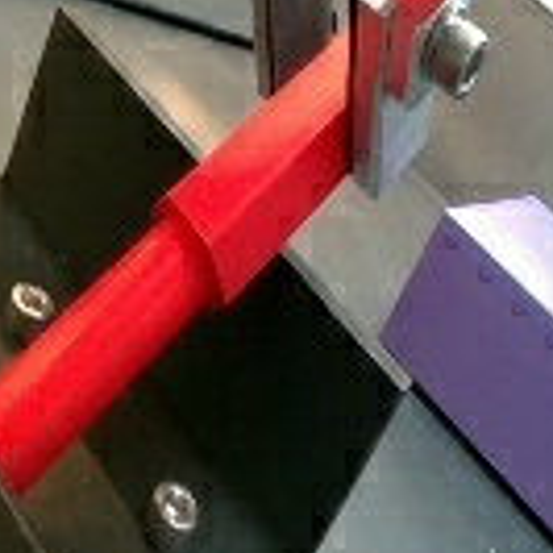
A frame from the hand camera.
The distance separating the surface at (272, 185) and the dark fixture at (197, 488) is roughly 5.5 cm.
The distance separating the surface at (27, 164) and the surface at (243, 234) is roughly 8.6 cm.
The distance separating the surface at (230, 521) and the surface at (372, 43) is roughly 8.3 cm.
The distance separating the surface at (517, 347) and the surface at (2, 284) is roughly 17.7 cm.
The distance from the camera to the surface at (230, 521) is 14.6 cm.
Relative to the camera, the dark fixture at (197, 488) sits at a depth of 14.8 cm.
